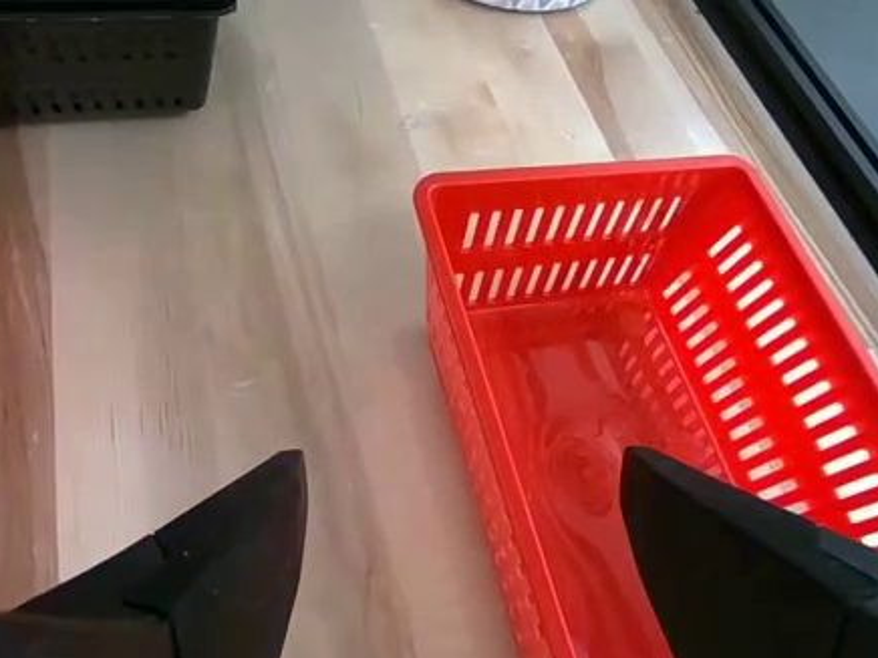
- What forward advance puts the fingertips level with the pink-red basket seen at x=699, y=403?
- 4.4 in.
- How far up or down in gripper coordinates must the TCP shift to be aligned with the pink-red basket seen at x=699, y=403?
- Down by 1.5 in.
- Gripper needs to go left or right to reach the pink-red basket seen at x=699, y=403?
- Right.
